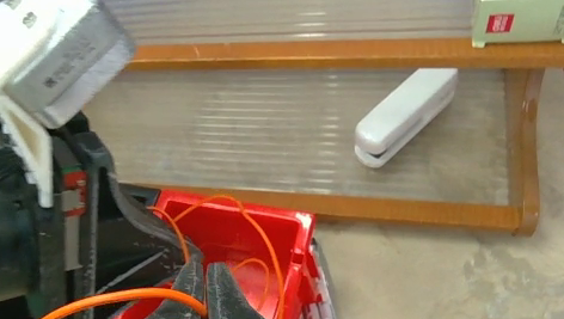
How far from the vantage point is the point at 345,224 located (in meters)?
0.453

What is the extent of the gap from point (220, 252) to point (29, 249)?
0.248 meters

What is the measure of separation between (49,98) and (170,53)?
20.7cm

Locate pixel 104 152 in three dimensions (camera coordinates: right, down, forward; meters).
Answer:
(-0.072, -0.003, 0.204)

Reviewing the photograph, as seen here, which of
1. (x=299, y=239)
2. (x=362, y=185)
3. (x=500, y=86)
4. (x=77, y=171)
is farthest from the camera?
(x=500, y=86)

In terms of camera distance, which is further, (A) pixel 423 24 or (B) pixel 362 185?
(B) pixel 362 185

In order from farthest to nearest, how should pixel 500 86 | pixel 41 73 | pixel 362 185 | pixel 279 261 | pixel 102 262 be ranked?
pixel 500 86 → pixel 362 185 → pixel 279 261 → pixel 102 262 → pixel 41 73

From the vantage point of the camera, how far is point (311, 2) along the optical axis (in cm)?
38.8

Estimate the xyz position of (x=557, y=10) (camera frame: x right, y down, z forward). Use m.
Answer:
(0.145, -0.078, 0.309)

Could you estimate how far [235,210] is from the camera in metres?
0.366

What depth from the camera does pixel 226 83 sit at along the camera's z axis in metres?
0.555

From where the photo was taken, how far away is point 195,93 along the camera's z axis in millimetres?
555

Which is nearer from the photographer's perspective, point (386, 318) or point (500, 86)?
point (386, 318)

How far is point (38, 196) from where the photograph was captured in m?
0.185

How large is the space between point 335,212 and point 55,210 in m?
0.279

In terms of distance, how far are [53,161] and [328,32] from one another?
230mm

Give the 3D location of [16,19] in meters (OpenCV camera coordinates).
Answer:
(-0.088, -0.047, 0.167)

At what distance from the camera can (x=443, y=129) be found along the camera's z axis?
1.607 feet

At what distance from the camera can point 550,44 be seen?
1.066 feet

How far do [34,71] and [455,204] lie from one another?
0.346 meters

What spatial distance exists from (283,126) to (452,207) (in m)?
0.175

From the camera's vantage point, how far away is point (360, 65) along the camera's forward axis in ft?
1.125

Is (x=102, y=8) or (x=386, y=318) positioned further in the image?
(x=386, y=318)
